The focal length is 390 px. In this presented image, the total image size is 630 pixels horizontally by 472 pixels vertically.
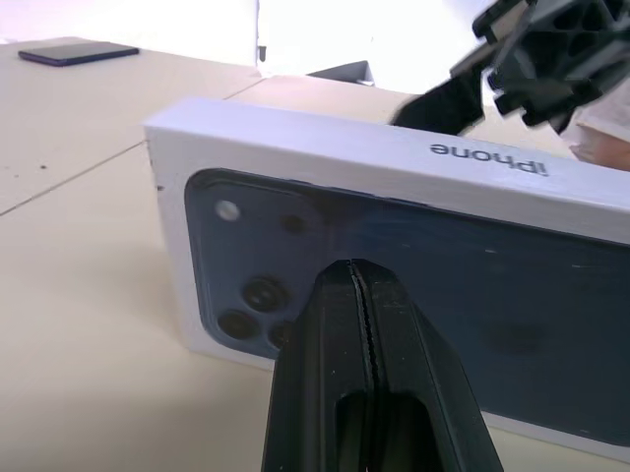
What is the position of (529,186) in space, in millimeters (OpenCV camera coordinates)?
(51, -12, 92)

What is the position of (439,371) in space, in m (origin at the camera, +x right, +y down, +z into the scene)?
(0.019, 0.021, 0.061)

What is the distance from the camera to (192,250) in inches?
4.91

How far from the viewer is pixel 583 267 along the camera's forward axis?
0.318 ft

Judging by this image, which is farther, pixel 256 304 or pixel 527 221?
pixel 256 304

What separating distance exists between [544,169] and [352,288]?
2.48 inches

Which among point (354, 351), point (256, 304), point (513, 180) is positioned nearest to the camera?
point (354, 351)

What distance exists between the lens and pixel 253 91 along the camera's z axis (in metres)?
0.53

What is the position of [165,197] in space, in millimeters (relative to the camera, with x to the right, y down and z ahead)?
(-45, -12, 116)

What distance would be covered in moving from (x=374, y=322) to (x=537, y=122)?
0.16 m

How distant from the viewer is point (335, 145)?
0.334 ft

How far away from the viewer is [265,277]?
0.406 ft

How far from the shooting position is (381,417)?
5.9 cm

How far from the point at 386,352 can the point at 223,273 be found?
78 mm

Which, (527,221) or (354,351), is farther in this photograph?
(527,221)

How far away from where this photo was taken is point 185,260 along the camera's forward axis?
0.13 metres

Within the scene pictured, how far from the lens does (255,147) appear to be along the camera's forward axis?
0.331ft

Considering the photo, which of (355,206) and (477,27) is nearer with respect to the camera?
(355,206)

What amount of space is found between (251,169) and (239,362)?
0.09 metres

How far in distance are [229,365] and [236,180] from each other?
0.08 m

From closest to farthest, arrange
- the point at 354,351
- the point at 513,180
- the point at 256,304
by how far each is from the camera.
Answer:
the point at 354,351 < the point at 513,180 < the point at 256,304

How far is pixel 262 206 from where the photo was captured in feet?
0.36
